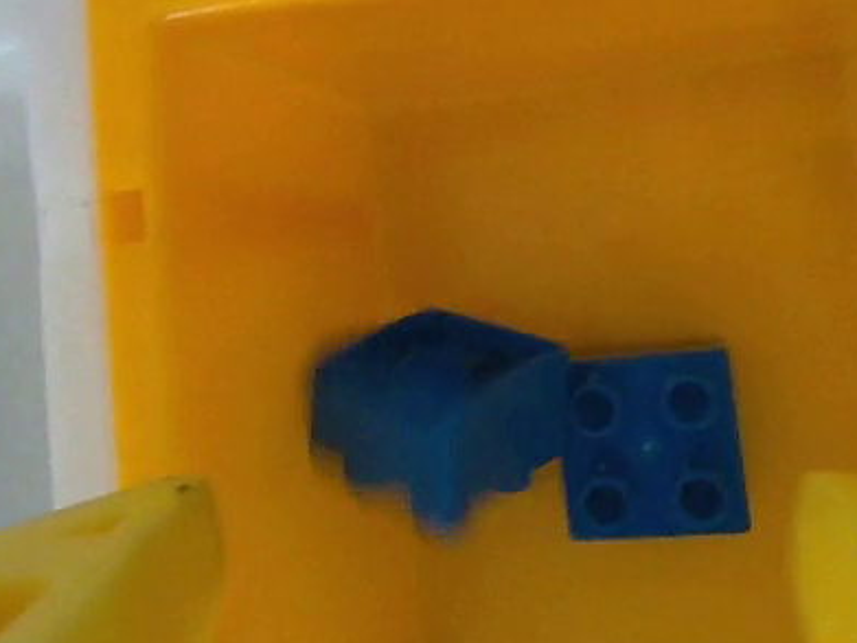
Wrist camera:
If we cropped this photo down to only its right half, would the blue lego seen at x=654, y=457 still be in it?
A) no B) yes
B
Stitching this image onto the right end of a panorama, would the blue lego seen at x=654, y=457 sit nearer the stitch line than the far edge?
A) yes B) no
B
